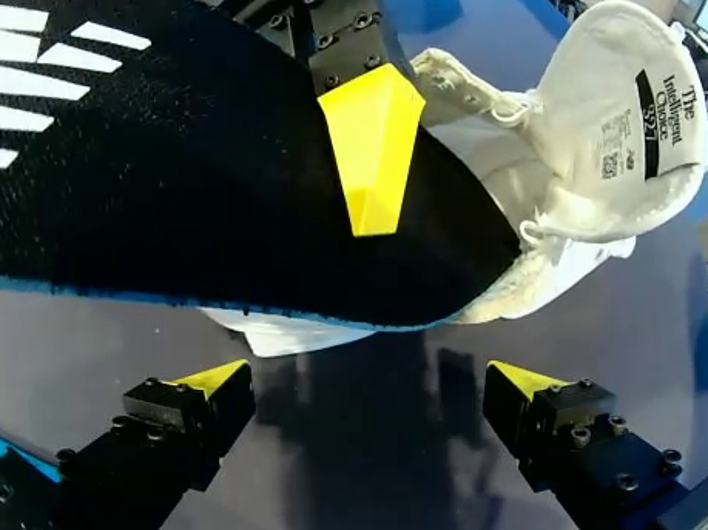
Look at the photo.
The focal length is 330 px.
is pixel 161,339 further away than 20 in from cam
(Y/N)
N
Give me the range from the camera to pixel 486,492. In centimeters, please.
Approx. 15.6 cm
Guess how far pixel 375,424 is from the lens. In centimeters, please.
Approx. 17.3 cm
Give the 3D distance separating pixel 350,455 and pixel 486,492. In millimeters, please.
Approx. 90 mm
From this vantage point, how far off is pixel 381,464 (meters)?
Approx. 0.166 m
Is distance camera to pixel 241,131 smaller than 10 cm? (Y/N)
Y
